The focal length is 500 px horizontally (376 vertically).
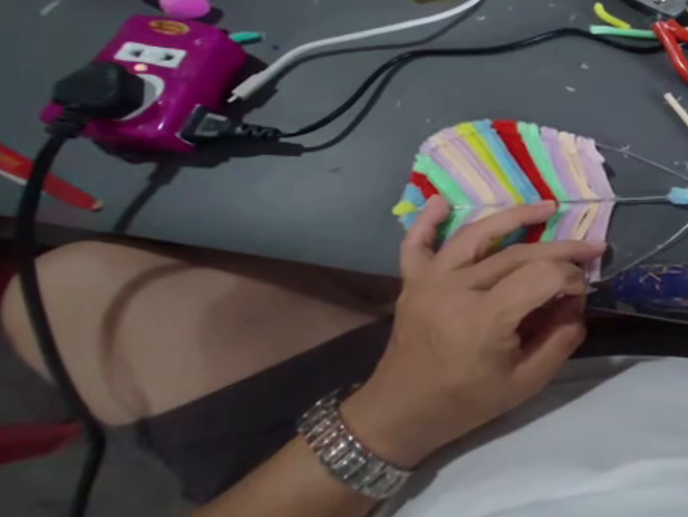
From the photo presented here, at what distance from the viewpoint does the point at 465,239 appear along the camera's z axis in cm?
26.4

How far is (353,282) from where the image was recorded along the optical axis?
1.231 feet

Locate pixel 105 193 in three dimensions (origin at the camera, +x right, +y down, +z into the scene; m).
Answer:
(-0.119, -0.052, 0.369)

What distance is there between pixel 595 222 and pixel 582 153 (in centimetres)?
5.7

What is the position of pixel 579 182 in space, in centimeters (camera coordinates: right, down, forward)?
(12.2, -5.3, 26.7)

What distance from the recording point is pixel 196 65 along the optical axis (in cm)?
33.9

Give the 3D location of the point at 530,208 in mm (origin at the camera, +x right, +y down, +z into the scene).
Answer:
(89, -31, 259)

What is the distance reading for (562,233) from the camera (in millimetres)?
266

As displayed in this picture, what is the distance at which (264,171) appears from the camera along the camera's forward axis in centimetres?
34.7

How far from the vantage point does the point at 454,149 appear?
296 mm

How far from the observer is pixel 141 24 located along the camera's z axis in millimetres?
352

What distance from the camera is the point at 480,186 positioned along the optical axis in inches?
11.39

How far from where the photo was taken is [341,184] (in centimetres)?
32.9
